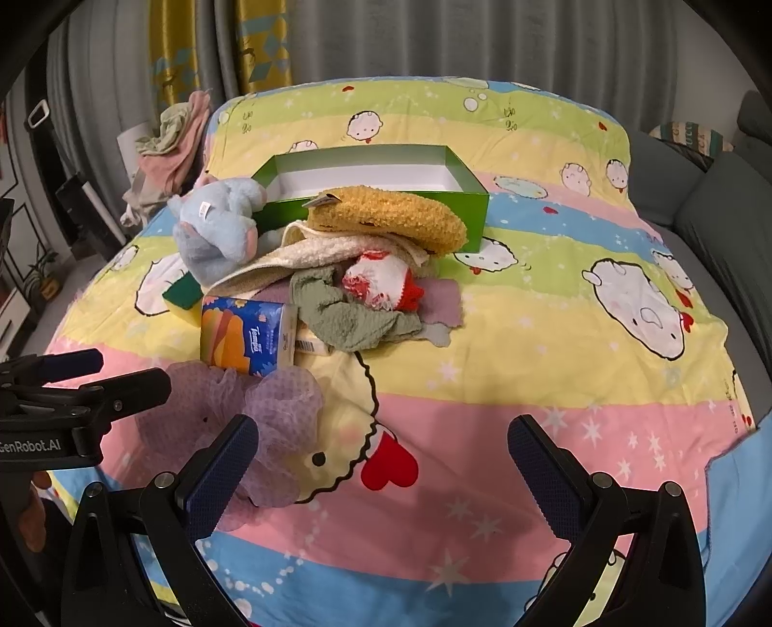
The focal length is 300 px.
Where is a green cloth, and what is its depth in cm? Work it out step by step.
Pixel: (351, 314)
Edges: (289, 286), (394, 340)
Apparent span = √((394 - 289)² + (340 - 286)²) = 118 px
Actual span ≈ 8.6 cm
Distance = focal length × actual span / apparent span = 300 × 8.6 / 118 = 21.9 cm
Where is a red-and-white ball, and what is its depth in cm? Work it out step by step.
Pixel: (380, 279)
Edges: (356, 262), (418, 307)
Apparent span = √((418 - 356)² + (307 - 262)²) = 77 px
Actual span ≈ 5.2 cm
Distance = focal length × actual span / apparent span = 300 × 5.2 / 77 = 20.3 cm
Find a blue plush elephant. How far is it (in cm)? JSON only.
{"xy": [217, 226], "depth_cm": 17.3}
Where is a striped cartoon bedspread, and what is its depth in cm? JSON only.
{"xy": [579, 337], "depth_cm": 21.7}
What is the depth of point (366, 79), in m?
0.489
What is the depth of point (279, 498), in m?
0.137
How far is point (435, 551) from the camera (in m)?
0.122
